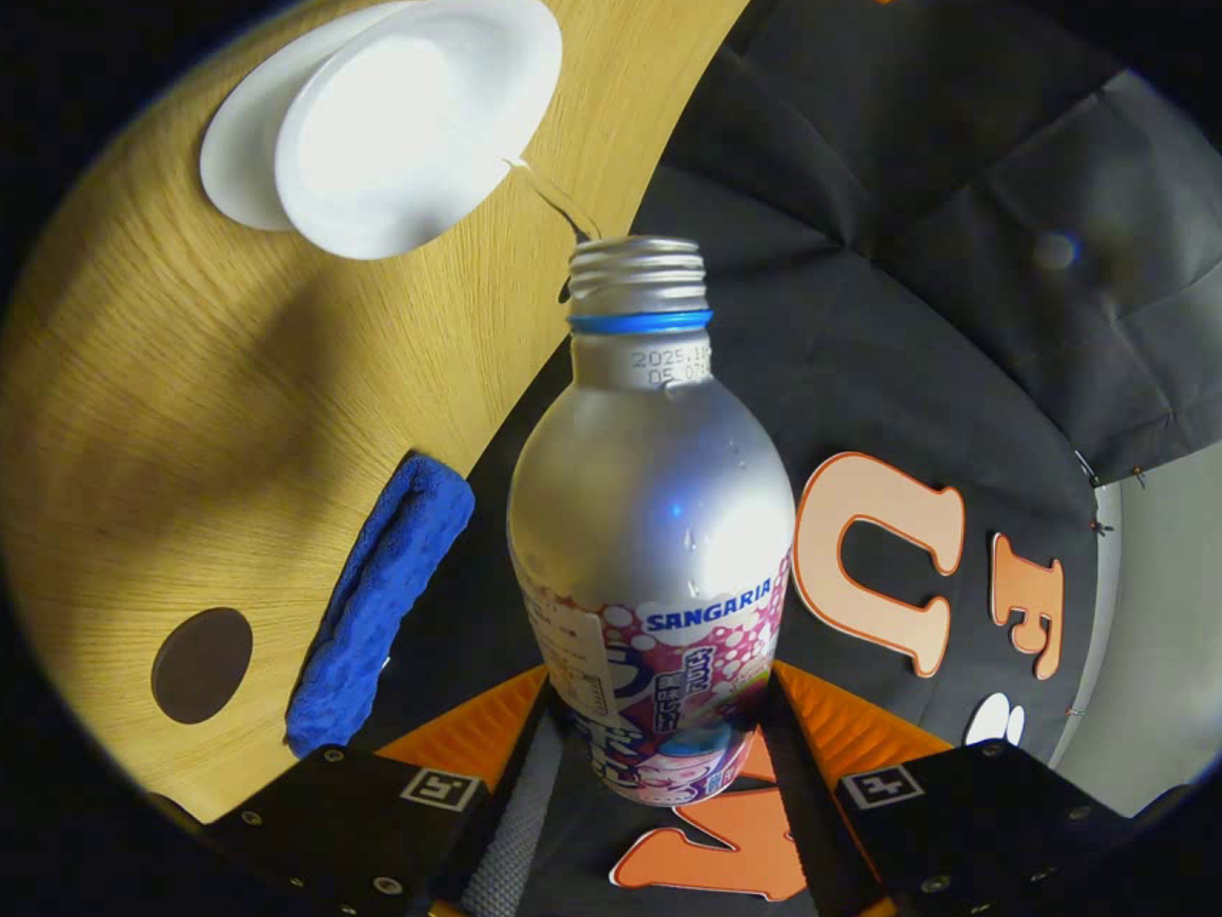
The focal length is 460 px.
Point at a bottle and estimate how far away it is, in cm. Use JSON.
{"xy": [650, 510], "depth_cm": 7.3}
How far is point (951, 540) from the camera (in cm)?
61.5
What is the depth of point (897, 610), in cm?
53.8
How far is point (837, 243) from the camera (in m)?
0.781
